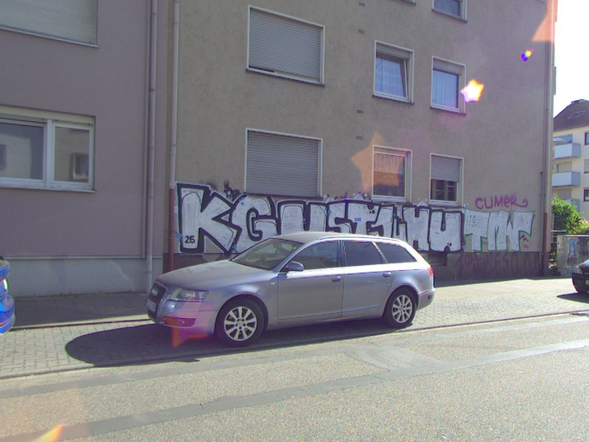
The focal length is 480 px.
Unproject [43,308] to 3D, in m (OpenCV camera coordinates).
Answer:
(-4.08, 1.36, 7.91)

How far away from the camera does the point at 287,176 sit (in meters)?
11.9

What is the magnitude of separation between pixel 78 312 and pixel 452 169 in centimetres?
1117

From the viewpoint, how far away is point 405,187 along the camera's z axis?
45.0 feet

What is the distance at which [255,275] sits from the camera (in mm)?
6522

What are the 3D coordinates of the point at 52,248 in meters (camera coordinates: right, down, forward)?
(-4.59, 0.51, 9.26)

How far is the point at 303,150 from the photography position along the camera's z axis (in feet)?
39.7

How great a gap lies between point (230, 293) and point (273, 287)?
0.59 m

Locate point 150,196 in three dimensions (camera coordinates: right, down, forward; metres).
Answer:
(-2.99, -0.48, 10.06)

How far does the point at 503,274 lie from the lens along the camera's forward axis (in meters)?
15.5

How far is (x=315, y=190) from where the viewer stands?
12229mm

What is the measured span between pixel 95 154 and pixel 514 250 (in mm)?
13187

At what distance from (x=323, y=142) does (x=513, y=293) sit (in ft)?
19.5

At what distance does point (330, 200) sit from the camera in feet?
40.5

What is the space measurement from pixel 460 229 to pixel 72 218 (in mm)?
10750

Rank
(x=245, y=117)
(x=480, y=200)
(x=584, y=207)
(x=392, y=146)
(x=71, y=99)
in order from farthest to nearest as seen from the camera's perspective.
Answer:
(x=584, y=207) > (x=480, y=200) > (x=392, y=146) > (x=245, y=117) > (x=71, y=99)

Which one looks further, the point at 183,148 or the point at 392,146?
the point at 392,146

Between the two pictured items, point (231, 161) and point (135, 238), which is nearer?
point (135, 238)

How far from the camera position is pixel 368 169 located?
15.9m

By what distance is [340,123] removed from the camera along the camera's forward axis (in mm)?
12558

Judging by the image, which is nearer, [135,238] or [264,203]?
[135,238]

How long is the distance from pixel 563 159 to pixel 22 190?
2084 inches

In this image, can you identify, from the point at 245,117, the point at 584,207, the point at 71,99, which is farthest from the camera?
the point at 584,207
